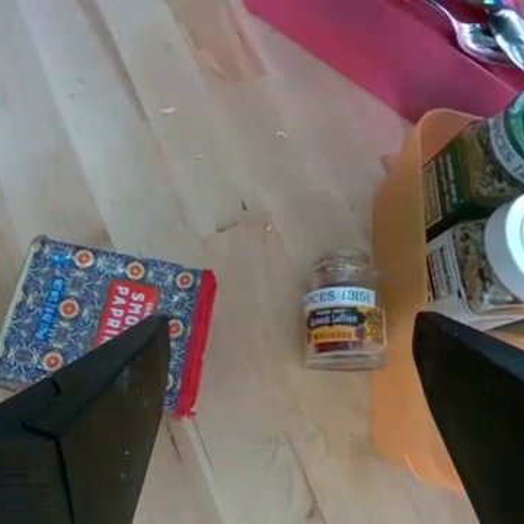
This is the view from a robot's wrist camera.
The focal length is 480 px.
[request] The small spice jar @ (345, 332) — how long is it? (in centimeters) Roughly is fine.
[reply] My estimate is 6 cm.
[request] the small spice jar @ (345, 332), width
(in centimeters) Roughly is fine.
[reply] My estimate is 4 cm.
[request] Estimate the camera's range to the smoked paprika tin. (in centimeters) Roughly is fine.
[reply] I'd say 21 cm.
[request] How far back from the lens is the small spice jar @ (345, 332)? (in centimeters) Roughly is fine.
[reply] Roughly 23 cm.
